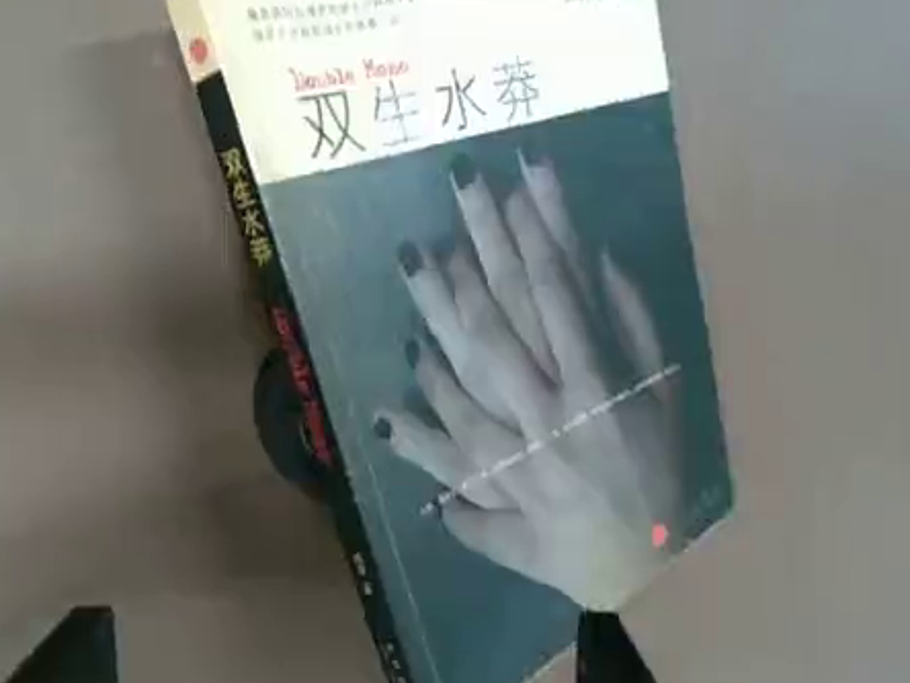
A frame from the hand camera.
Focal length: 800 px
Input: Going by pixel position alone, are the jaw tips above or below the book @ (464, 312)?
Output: In the picture, the jaw tips are below the book @ (464, 312).
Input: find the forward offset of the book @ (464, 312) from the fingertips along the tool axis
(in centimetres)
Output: About 8.4 centimetres along the axis.
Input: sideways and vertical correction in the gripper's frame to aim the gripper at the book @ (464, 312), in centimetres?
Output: You'd move 2.8 centimetres to the right and 5.6 centimetres up.
